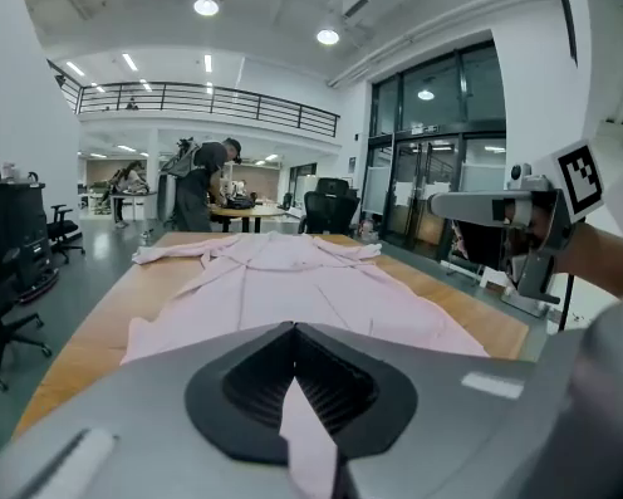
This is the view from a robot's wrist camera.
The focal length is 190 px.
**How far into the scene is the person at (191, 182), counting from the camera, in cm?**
133.6cm

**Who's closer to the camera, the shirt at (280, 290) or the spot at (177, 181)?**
the shirt at (280, 290)

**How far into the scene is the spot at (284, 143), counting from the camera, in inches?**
200.5in

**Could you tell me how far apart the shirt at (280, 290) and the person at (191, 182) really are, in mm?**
1424mm

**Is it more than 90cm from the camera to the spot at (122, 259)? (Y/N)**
Y

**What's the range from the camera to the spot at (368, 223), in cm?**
467.8cm

